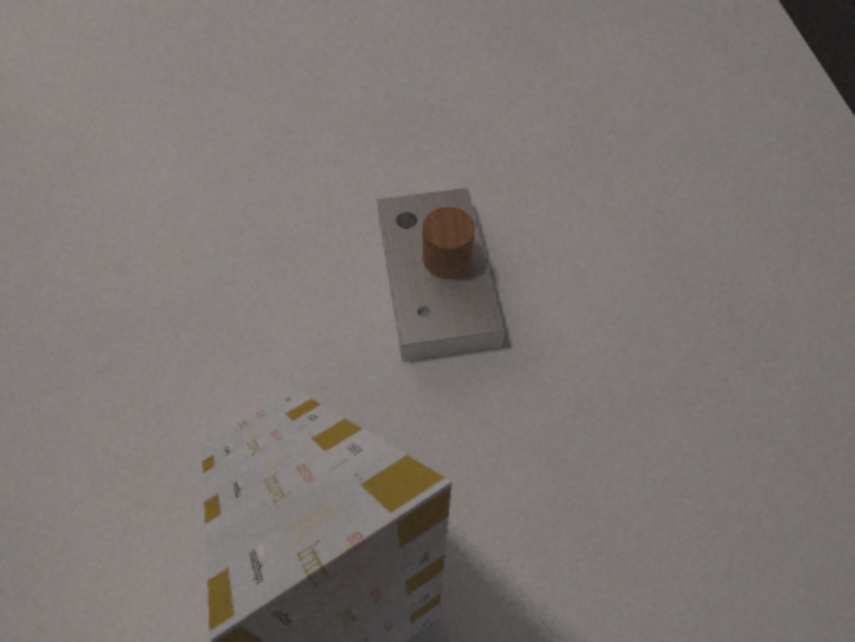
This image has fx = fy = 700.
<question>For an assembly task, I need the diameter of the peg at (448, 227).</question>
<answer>22 mm</answer>
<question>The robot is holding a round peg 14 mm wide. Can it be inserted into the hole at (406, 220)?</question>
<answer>no</answer>
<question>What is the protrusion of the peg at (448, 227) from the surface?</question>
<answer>23 mm</answer>
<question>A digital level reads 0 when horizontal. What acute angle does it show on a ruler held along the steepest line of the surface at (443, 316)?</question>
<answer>0°</answer>
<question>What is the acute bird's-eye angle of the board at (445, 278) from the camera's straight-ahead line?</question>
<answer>9°</answer>
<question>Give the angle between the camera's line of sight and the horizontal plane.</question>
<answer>59°</answer>
